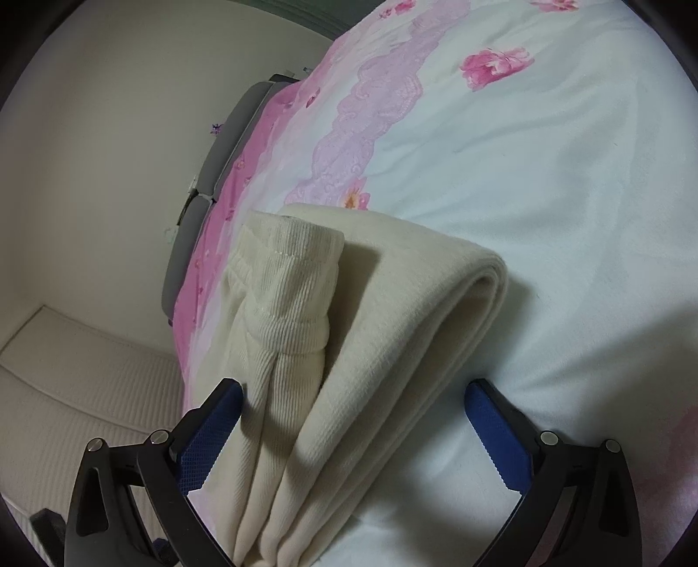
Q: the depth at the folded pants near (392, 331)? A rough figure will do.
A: I'd say 80 millimeters.
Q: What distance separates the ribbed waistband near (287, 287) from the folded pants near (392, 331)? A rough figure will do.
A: Around 39 millimeters.
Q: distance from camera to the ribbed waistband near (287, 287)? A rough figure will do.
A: Roughly 91 millimeters.
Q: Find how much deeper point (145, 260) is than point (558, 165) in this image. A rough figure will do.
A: 1518 millimeters more distance.
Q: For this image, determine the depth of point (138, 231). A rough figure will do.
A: Maybe 1496 millimeters.
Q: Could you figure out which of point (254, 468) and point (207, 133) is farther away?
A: Point (207, 133).
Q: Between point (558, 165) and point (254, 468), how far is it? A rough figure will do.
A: About 187 millimeters apart.
